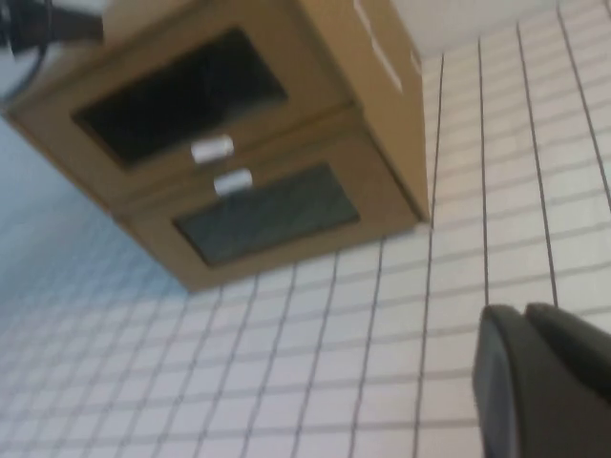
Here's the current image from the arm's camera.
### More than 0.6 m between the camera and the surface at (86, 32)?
No

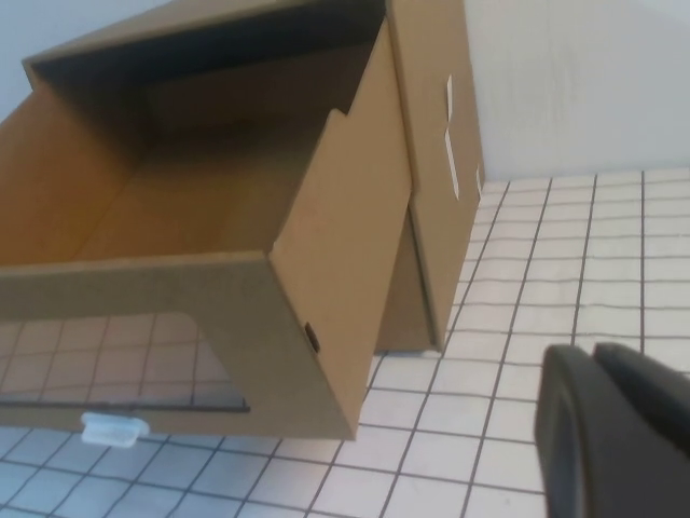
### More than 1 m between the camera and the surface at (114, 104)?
No

